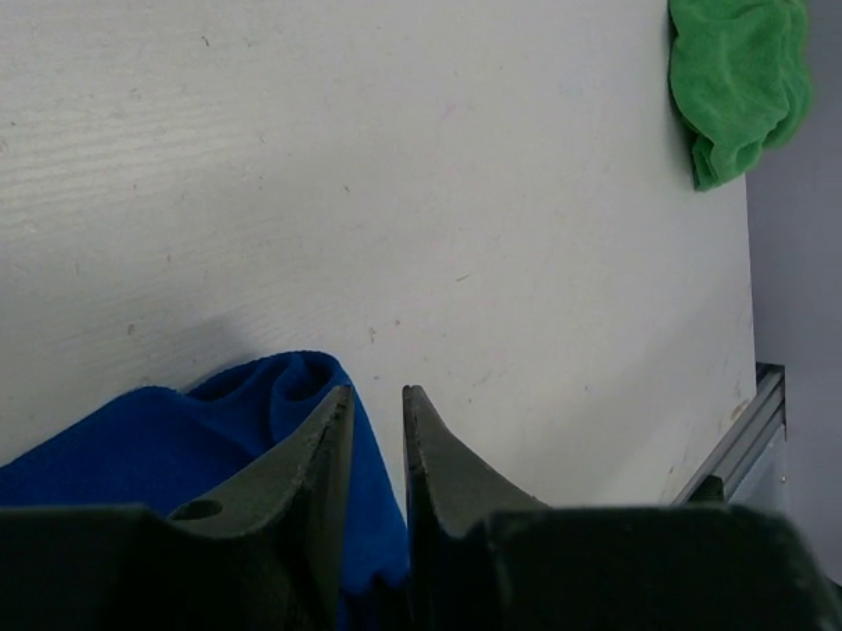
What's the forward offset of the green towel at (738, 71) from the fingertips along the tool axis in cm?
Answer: 31.9 centimetres
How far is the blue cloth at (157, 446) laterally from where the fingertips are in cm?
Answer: 7.6 centimetres left
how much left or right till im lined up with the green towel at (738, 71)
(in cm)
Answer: 26.1 centimetres right
